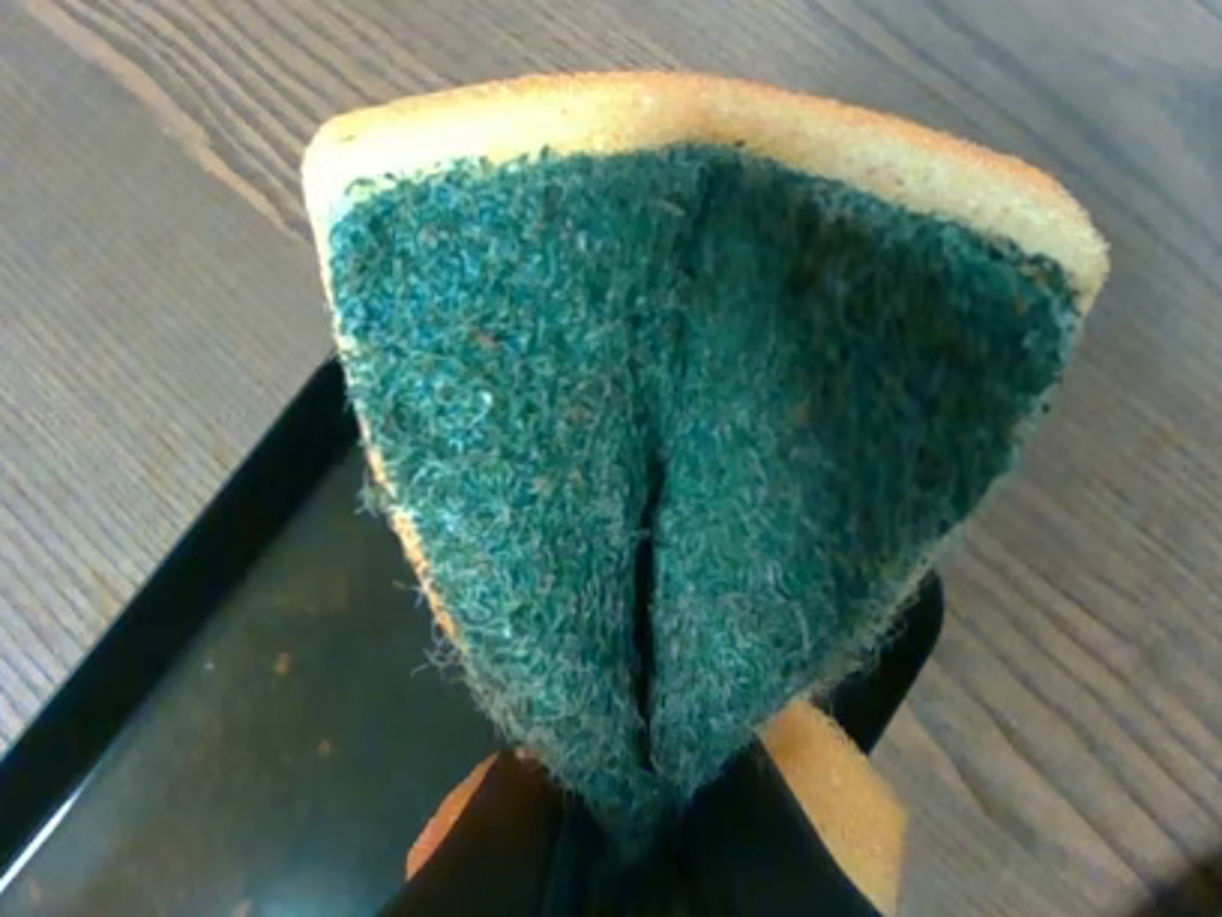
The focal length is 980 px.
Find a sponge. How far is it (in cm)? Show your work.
Position in the image: (711, 301)
Edge pixels: (474, 88), (900, 602)
Span in pixels = √((900 − 474)² + (602 − 88)²) = 668 px
Physical span ≈ 4.4 cm
Depth = focal length × physical span ÷ span in pixels = 980 × 4.4 ÷ 668 = 6.5 cm
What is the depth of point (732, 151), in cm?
6.1
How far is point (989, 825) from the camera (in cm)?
28.9
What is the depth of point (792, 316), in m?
0.062
